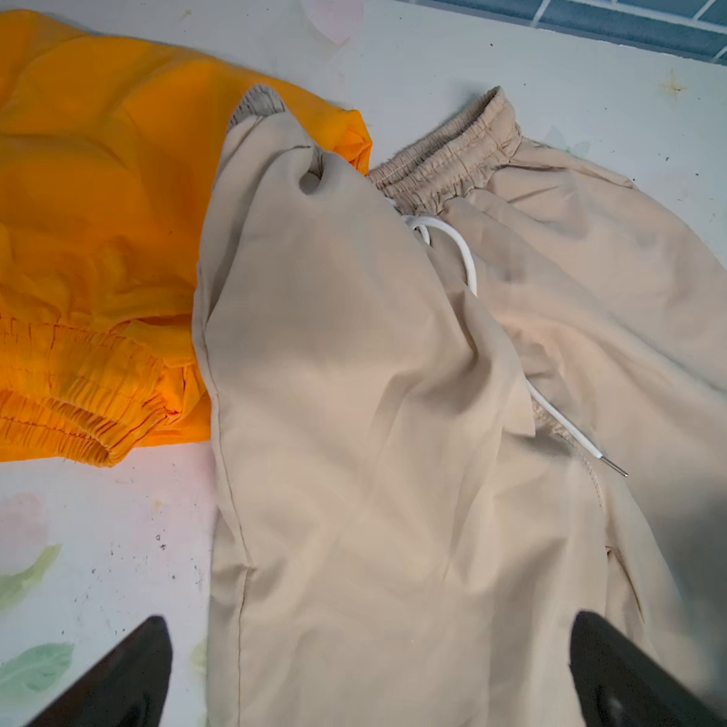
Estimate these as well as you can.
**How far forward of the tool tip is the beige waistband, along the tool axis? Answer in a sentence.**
Only counting the approach direction, the beige waistband is forward of the fingertip plane by 12.5 in.

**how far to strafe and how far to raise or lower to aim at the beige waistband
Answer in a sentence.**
Centering the claw on the beige waistband means moving it 2.7 in to the right and 3.7 in up.

